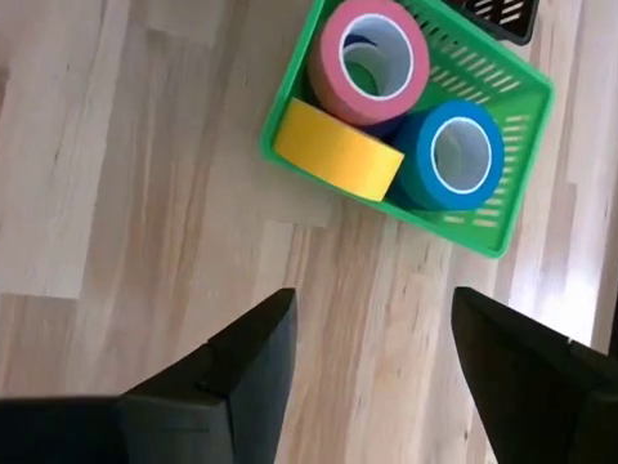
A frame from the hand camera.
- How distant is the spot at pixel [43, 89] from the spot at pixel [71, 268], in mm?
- 87 millimeters.
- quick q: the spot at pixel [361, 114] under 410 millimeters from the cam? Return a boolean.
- True
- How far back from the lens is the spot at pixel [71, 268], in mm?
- 215 millimeters.
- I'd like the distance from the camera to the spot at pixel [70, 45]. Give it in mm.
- 211 millimeters.
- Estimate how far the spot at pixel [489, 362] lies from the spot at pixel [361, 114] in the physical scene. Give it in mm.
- 151 millimeters.
